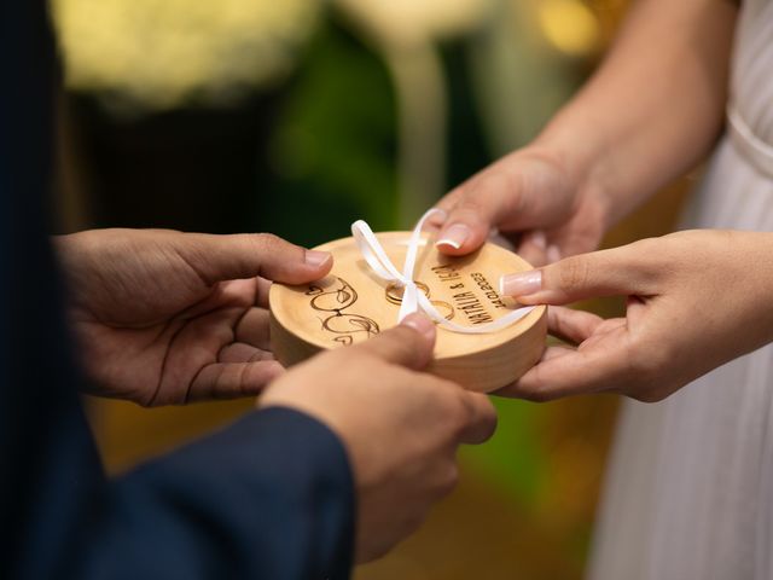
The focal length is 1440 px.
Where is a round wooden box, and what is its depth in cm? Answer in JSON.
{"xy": [378, 309], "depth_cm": 51.4}
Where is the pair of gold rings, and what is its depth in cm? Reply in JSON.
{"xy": [425, 289], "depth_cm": 52.7}
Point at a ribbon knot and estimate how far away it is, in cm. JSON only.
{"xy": [410, 285], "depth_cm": 51.0}
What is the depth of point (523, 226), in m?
0.595
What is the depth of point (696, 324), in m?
0.500
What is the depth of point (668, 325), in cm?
49.8
